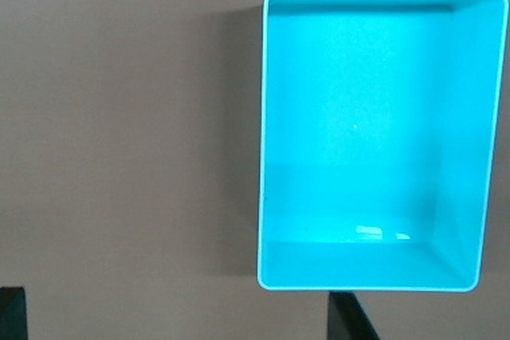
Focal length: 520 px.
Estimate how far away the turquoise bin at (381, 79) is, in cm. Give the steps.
Real span ≈ 24.4 cm
Edge pixels: (262, 137), (493, 142)
Span in pixels = √((493 − 262)² + (142 − 137)²) = 231 px
Distance from the camera = focal length × real span ÷ span in pixels = 520 × 24.4 ÷ 231 = 54.9 cm
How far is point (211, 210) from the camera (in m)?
0.628
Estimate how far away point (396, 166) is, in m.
0.614
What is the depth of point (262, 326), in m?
0.654
